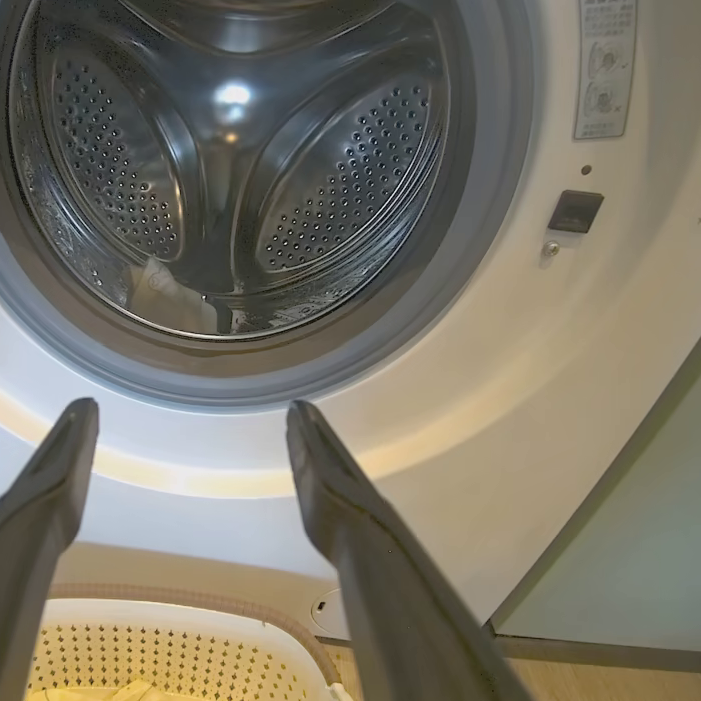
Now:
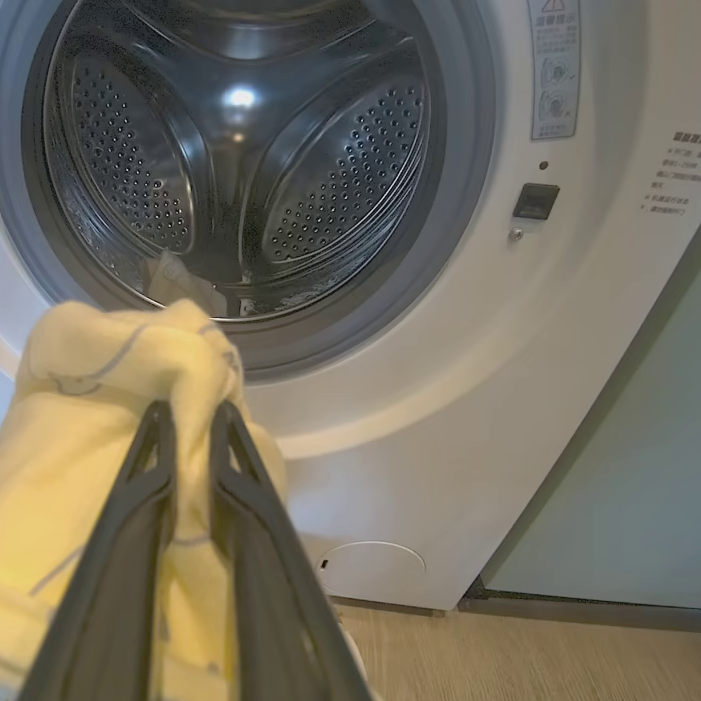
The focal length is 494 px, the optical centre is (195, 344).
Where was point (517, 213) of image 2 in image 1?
[553, 225]
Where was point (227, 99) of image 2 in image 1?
[219, 96]
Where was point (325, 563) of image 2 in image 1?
[322, 605]
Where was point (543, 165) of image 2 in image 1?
[585, 170]
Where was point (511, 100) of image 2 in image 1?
[552, 91]
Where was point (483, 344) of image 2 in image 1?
[507, 373]
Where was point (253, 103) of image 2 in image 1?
[247, 101]
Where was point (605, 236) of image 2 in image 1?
[655, 253]
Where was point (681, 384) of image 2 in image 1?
out of view
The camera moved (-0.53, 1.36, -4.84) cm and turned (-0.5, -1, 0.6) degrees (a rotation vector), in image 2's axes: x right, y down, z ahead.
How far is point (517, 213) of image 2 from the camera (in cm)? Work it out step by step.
Match in image 1: (553, 225)
Lens distortion: too large to triangulate
Depth: about 30.8 cm
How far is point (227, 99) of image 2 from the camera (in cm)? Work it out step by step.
Match in image 1: (219, 96)
Lens distortion: small
Without the rotation = (219, 96) rotated by (0.5, 1, -0.6) degrees = (225, 90)
Shift in y = 90 - 99 = -9 px, too small to triangulate
Depth: about 34.3 cm
